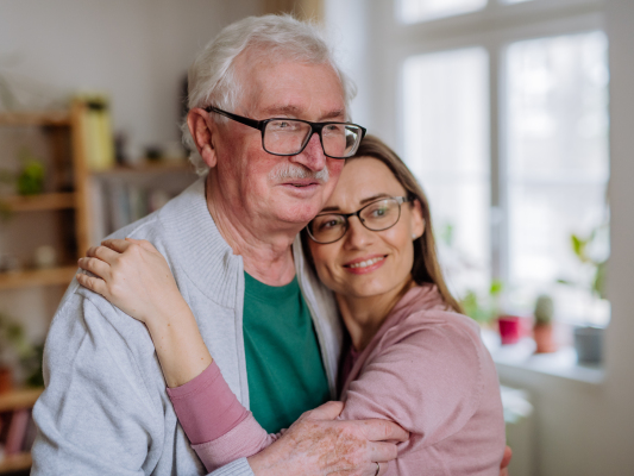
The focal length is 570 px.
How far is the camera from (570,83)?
2.86 meters

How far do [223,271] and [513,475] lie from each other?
6.46 ft

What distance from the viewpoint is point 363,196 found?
1406 millimetres

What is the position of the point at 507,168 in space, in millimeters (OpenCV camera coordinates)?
(1032, -378, 3120)

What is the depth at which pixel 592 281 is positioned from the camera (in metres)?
2.67

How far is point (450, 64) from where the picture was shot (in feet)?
10.9

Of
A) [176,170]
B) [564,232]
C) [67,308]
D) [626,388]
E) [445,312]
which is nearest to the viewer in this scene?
[67,308]

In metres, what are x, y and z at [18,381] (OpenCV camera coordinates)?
(-1.79, 0.86, 3.37)

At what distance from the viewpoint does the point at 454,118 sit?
3.34 meters

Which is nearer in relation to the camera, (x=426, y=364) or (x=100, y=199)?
(x=426, y=364)

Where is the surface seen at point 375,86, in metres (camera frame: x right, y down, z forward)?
(0.36, -0.95, 3.57)

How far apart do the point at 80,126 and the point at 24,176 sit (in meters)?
0.42

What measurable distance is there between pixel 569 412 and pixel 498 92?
164 cm

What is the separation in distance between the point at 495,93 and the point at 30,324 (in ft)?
10.2

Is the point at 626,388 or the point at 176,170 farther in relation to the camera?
the point at 176,170

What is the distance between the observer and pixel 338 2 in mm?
3331

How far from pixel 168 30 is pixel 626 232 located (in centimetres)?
307

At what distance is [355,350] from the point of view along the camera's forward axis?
1.55m

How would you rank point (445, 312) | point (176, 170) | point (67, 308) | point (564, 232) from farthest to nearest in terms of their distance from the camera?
point (176, 170), point (564, 232), point (445, 312), point (67, 308)

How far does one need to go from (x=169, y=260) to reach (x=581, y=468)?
2.20 metres

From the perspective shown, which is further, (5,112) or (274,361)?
(5,112)

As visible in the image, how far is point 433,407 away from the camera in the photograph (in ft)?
3.83

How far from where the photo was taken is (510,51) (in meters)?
3.03
